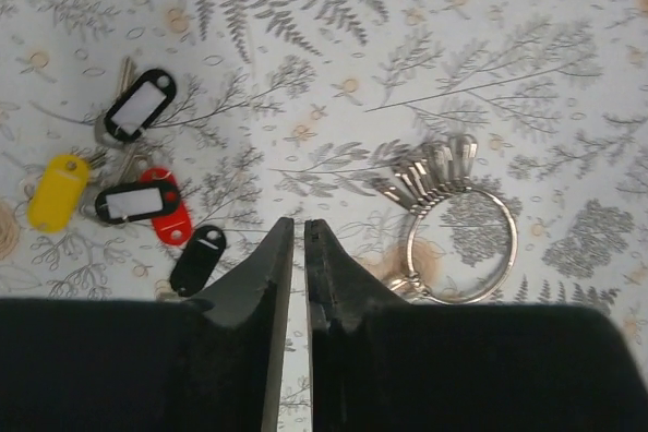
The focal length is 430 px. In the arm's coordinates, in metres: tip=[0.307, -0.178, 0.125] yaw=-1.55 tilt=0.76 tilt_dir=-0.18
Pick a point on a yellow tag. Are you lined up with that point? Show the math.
Yellow tag: pixel (66, 178)
Where the gripper would land if it went straight down: (263, 181)
Offset right in the picture ≈ -0.112 m
Offset up in the picture ≈ 0.004 m
Picture right, in the arm's axes = (cos(yaw), sin(yaw)) = (cos(-1.55), sin(-1.55)) = (0.021, -1.000)
Picture up, in the arm's axes = (-sin(yaw), cos(yaw)) = (1.000, 0.021)
Move = offset right × picture right + offset up × picture up = -0.112 × (0.021, -1.000) + 0.004 × (1.000, 0.021) = (0.002, 0.112) m
New position = tip + move = (0.307, -0.178) + (0.002, 0.112) = (0.309, -0.066) m
Distance to move = √(0.002² + 0.112²) = 0.112 m
Lined up (within 0.02 m)? 0.112 ≥ 0.02, so no
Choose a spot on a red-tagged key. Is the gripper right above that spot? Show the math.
Red-tagged key: pixel (175, 227)
Where the gripper would land if it went straight down: (263, 181)
Offset right in the picture ≈ -0.054 m
Offset up in the picture ≈ -0.027 m
Picture right, in the arm's axes = (cos(yaw), sin(yaw)) = (cos(-1.55), sin(-1.55)) = (0.021, -1.000)
Picture up, in the arm's axes = (-sin(yaw), cos(yaw)) = (1.000, 0.021)
Move = offset right × picture right + offset up × picture up = -0.054 × (0.021, -1.000) + (-0.027) × (1.000, 0.021) = (-0.028, 0.053) m
New position = tip + move = (0.307, -0.178) + (-0.028, 0.053) = (0.279, -0.125) m
Distance to move = √((-0.028)² + 0.053²) = 0.060 m
Lined up (within 0.02 m)? 0.060 ≥ 0.02, so no
